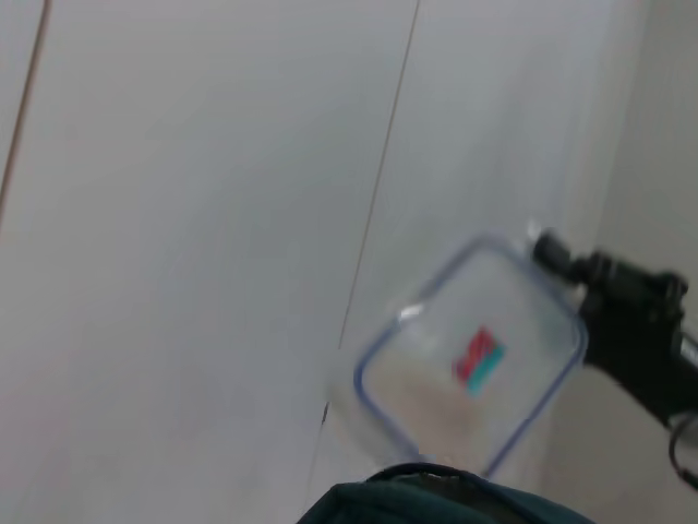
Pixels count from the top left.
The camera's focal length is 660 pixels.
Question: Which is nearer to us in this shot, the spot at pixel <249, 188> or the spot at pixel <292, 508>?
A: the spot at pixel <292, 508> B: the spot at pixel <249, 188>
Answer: B

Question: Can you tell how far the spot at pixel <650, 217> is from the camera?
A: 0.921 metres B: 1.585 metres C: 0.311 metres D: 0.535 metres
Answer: B

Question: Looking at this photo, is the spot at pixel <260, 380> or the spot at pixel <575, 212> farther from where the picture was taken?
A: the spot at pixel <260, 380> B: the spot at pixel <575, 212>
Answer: B

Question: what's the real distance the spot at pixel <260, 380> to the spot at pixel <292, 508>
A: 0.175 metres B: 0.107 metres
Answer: A

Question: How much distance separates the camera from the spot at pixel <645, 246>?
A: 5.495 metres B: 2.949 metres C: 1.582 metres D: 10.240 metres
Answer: C

